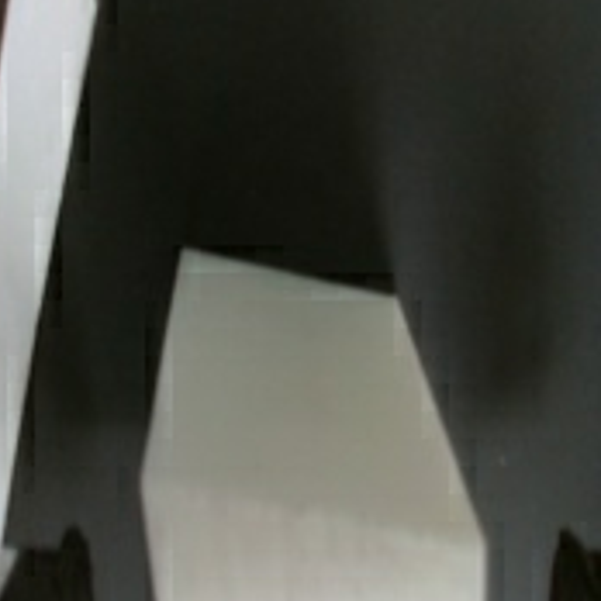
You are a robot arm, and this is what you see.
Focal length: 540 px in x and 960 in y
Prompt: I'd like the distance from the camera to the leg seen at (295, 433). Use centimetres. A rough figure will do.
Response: ~6 cm

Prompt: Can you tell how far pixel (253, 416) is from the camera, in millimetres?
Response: ~62 mm

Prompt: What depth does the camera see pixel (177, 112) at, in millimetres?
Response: ~82 mm

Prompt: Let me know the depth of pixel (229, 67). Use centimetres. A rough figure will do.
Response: ~8 cm

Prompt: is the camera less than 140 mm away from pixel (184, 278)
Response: yes

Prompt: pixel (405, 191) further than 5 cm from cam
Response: yes

